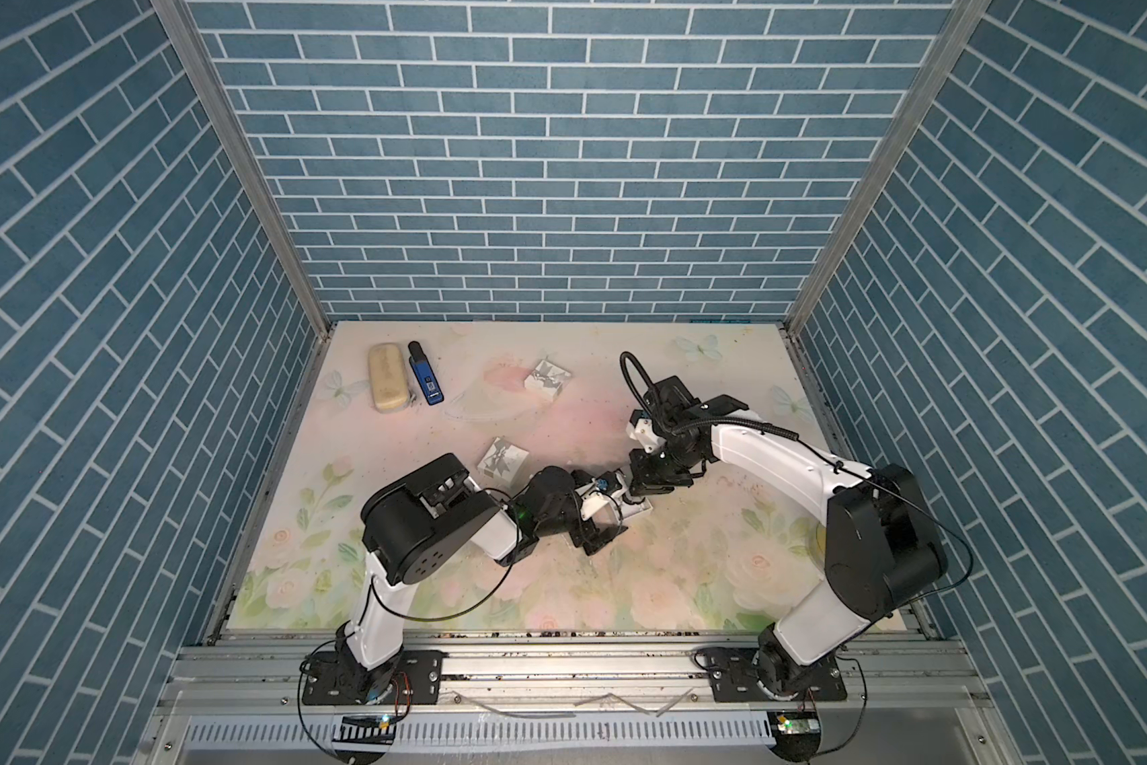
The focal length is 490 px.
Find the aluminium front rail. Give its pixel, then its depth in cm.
(504, 702), 74.0 cm
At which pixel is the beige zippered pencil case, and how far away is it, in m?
(389, 391), 1.051 m
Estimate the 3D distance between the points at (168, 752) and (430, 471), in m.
0.592
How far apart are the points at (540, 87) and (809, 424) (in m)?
0.866
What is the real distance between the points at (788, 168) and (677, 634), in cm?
88.0
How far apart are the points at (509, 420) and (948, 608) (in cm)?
82.8
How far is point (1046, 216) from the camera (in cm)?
65.4
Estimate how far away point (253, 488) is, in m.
0.986
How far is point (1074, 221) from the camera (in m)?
0.618
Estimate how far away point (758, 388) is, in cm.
111.9
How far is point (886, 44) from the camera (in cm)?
80.2
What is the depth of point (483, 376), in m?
1.134
